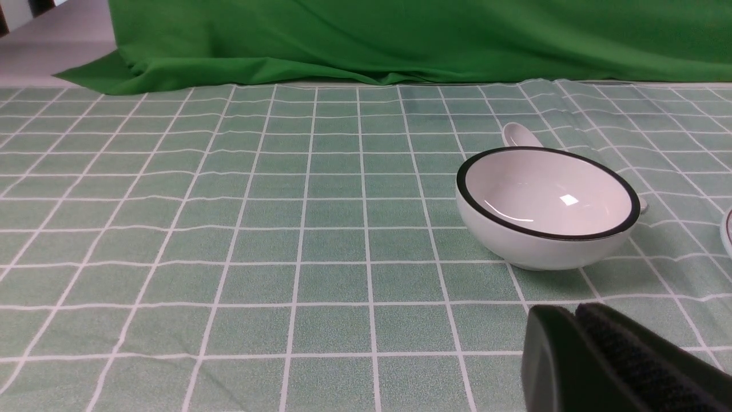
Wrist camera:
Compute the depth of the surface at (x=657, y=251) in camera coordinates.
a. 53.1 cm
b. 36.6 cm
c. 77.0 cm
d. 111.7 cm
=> b. 36.6 cm
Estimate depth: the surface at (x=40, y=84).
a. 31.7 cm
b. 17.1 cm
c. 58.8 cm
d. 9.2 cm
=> c. 58.8 cm
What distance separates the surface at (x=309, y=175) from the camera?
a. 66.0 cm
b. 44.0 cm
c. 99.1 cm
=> b. 44.0 cm
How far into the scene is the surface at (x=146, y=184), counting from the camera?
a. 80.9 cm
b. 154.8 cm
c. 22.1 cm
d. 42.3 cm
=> d. 42.3 cm
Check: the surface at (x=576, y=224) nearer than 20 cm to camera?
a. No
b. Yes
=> a. No
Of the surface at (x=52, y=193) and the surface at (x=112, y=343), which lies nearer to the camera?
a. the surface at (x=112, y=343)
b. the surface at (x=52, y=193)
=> a. the surface at (x=112, y=343)
